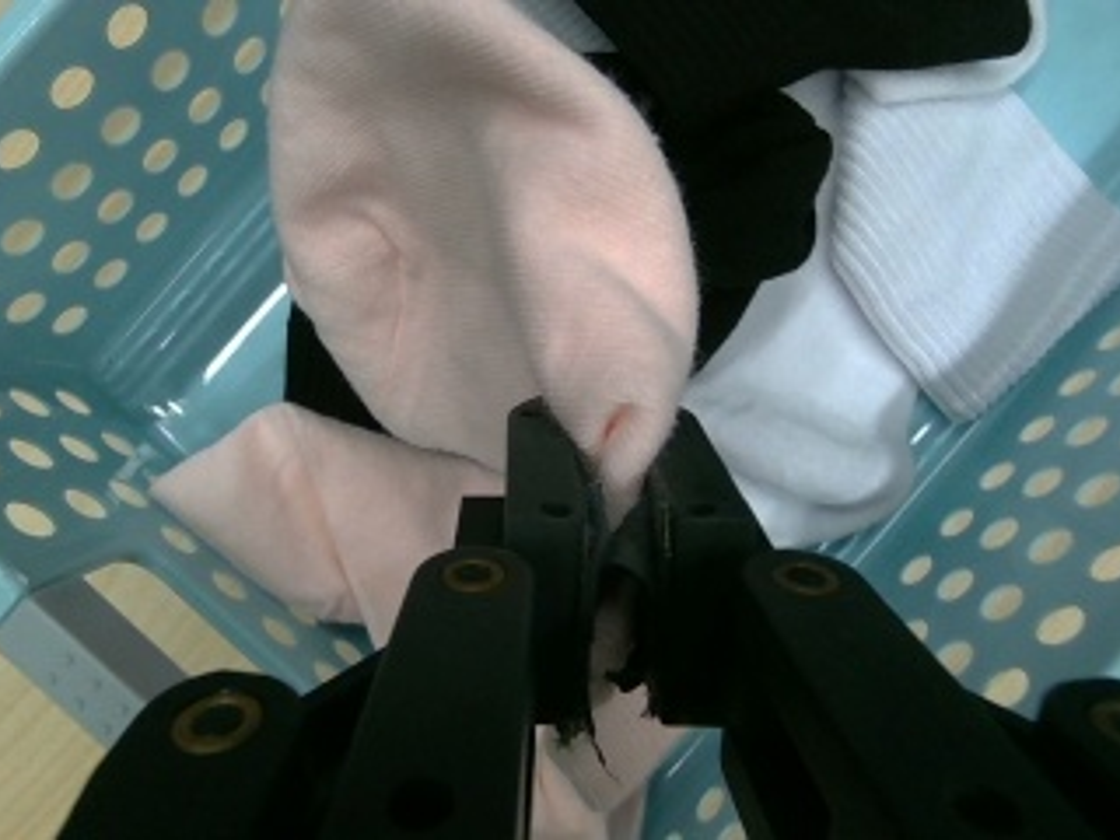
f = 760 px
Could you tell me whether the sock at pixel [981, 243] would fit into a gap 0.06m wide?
No
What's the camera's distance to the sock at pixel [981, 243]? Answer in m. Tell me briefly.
I'd estimate 0.197m.
